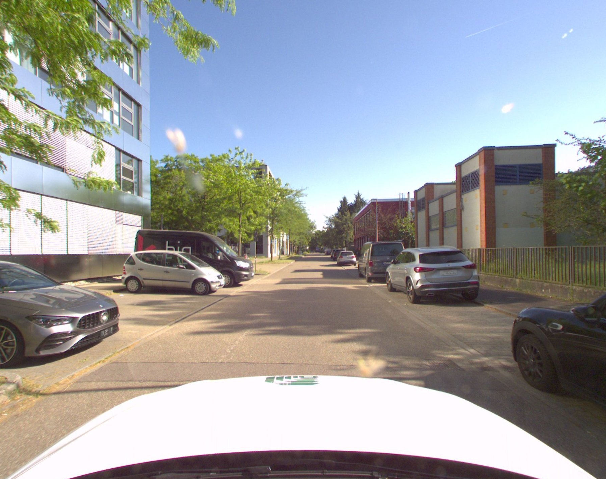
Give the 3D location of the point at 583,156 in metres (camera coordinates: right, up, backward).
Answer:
(9.85, 2.88, -12.14)

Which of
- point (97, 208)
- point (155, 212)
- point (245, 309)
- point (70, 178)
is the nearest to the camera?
point (70, 178)

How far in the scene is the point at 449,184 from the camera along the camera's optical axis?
2484 centimetres

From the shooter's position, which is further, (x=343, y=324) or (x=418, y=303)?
(x=418, y=303)

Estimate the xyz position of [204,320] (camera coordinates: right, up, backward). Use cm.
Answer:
(-224, -181, -718)

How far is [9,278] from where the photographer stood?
5966 millimetres

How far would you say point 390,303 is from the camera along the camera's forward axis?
31.2 feet

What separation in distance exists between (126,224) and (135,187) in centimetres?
271

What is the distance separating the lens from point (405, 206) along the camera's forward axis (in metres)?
48.8

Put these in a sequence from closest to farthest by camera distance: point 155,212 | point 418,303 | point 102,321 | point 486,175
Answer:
point 102,321
point 418,303
point 486,175
point 155,212

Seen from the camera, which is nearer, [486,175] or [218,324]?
[218,324]

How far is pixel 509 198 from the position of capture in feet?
54.0

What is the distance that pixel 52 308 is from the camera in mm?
4497

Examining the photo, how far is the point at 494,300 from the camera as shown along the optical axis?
918 centimetres

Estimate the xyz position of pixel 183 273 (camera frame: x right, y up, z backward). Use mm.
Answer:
(-4429, -1261, -11745)

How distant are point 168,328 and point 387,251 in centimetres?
1111

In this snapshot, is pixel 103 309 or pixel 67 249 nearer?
pixel 103 309

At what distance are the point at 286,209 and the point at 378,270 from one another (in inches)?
873

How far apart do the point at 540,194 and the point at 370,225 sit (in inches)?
1149

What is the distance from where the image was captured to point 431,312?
806 centimetres

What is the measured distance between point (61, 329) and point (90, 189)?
2.59 m

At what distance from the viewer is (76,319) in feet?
15.0

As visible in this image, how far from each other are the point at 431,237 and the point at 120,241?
805 inches
